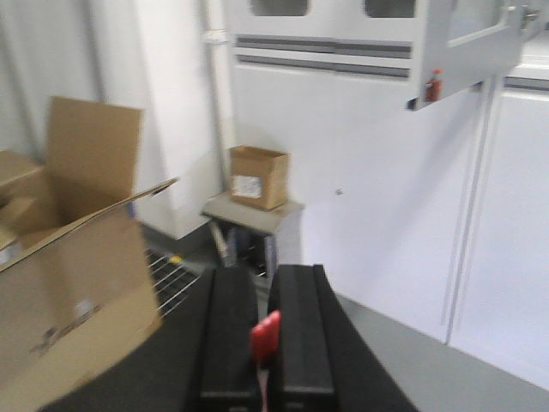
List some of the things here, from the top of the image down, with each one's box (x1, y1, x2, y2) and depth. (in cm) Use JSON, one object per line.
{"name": "large open cardboard box", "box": [0, 98, 173, 412], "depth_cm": 98.8}
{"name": "small cardboard box", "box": [230, 146, 289, 210], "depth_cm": 148.8}

